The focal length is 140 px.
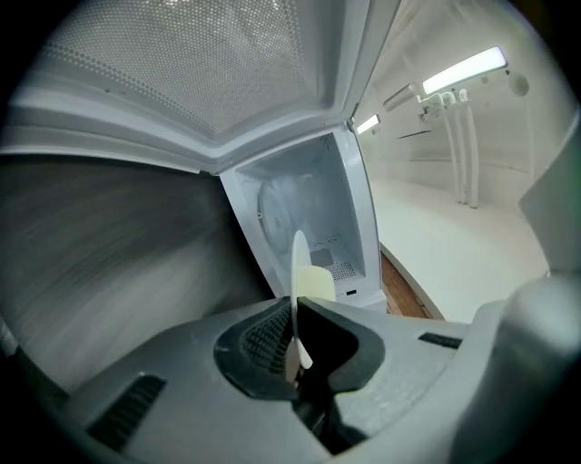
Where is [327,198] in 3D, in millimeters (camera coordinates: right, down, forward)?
(127, -113, 471)

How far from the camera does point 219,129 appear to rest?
0.128 metres

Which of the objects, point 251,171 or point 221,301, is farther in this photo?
point 251,171

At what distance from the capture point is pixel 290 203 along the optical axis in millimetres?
499

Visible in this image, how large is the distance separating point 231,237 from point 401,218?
1750mm

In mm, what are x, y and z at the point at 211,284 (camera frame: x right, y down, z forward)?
(-111, 76, 169)

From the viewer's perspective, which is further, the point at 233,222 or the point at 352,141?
the point at 233,222

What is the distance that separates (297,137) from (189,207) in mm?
188

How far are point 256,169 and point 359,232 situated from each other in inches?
10.13

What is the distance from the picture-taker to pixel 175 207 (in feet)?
0.466

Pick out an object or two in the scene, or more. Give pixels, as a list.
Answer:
- plate (299, 273)
- food (317, 284)

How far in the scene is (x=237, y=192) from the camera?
23.4cm

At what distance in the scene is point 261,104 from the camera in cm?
11.1

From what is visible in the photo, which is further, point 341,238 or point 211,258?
point 341,238

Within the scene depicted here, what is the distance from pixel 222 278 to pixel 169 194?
140 mm

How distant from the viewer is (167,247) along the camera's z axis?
12.1cm

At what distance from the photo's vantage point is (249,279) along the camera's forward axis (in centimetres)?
25.6

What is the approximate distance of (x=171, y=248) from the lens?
0.126 m
